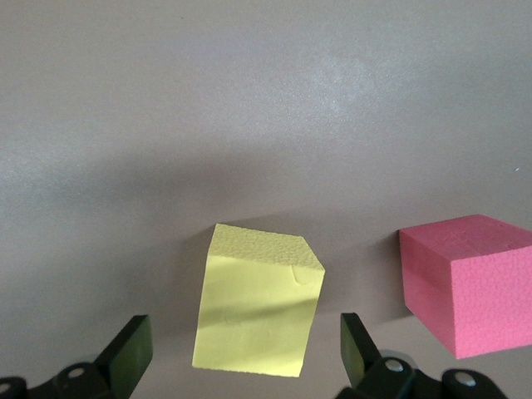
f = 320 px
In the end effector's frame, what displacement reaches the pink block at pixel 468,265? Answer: The pink block at pixel 468,265 is 5 in to the right, 1 in up and 0 in forward.
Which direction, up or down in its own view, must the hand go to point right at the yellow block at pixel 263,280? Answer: Up, toward the yellow block at pixel 263,280.
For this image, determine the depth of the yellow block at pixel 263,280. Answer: 6 in or so.
